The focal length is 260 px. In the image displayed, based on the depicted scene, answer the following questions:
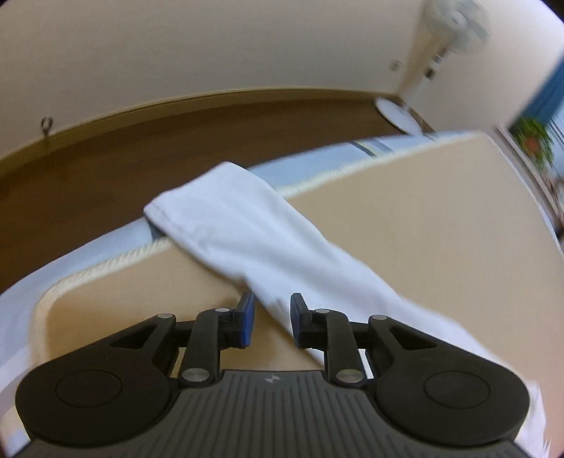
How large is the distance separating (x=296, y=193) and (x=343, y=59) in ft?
4.345

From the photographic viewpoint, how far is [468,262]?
314 mm

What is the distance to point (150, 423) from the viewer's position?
0.132 feet

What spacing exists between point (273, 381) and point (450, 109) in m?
2.002

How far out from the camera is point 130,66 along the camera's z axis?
703mm

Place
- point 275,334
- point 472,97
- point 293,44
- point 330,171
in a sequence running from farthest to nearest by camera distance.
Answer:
point 472,97 → point 293,44 → point 330,171 → point 275,334

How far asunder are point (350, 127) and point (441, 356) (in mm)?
1485

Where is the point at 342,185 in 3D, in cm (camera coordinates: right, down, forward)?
(7.7, -5.6, 29.4)

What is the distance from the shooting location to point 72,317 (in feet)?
0.472

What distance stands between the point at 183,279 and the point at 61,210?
2.678ft

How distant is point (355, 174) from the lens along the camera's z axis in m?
0.314

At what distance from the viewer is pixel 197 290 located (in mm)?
188

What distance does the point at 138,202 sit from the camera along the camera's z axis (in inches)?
30.46

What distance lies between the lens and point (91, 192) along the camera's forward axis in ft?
2.399

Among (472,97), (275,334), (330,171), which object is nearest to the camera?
(275,334)

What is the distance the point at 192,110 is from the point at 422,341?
3.968ft

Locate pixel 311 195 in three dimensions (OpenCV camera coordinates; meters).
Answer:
(0.037, -0.040, 0.270)

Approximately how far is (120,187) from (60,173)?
0.290 metres

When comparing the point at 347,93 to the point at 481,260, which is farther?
the point at 347,93

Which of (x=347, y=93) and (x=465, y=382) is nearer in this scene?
(x=465, y=382)

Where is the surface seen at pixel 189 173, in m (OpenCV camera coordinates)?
(-0.307, -0.216, 0.888)

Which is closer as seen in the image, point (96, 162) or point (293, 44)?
point (96, 162)

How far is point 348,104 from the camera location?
1.497 meters
